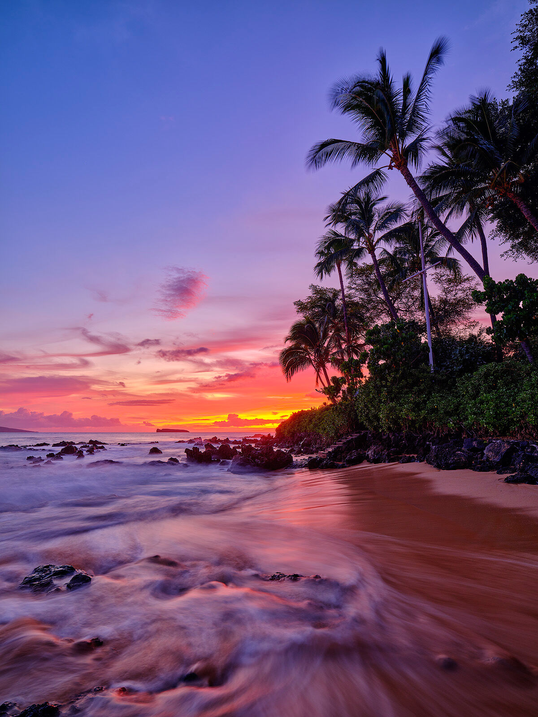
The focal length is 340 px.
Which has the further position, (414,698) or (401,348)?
(401,348)

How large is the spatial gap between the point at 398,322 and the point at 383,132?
837 cm

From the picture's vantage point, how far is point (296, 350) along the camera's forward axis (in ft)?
108

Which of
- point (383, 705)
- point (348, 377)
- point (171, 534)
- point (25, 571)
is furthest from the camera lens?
point (348, 377)

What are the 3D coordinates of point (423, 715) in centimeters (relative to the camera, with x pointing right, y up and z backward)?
(73, -170, -163)

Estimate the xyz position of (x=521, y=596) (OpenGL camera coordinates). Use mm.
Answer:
(2036, -1924, -2777)

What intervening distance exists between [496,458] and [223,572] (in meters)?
6.20

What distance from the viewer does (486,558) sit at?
357 centimetres

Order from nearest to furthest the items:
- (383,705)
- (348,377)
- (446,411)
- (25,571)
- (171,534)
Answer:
(383,705), (25,571), (171,534), (446,411), (348,377)

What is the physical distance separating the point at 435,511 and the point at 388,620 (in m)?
3.40

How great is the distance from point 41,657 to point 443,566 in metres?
3.46

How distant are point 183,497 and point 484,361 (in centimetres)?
1293

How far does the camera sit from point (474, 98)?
56.4ft

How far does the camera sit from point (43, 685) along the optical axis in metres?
2.03

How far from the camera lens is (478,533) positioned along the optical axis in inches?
171

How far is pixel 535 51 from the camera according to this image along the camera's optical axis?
1505cm

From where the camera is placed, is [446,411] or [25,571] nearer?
[25,571]

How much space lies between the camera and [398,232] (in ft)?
71.4

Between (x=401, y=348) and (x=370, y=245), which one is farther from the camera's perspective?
(x=370, y=245)

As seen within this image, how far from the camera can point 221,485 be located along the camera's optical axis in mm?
11633

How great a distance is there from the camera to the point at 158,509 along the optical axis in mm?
8094

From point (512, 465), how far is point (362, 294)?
2210 centimetres

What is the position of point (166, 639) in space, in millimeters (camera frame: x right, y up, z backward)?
(-741, -2034, -2486)
